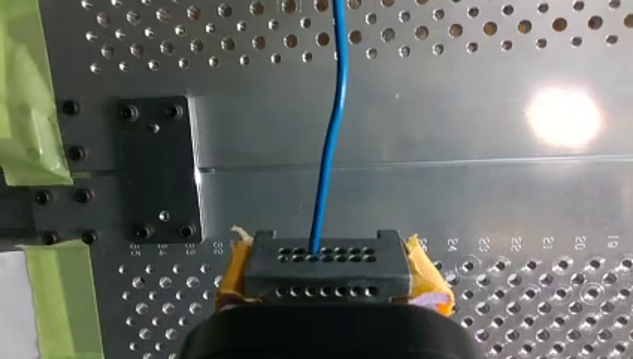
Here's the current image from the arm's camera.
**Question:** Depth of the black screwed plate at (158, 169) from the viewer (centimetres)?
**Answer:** 30.2cm

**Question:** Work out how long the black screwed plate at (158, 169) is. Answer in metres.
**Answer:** 0.097m

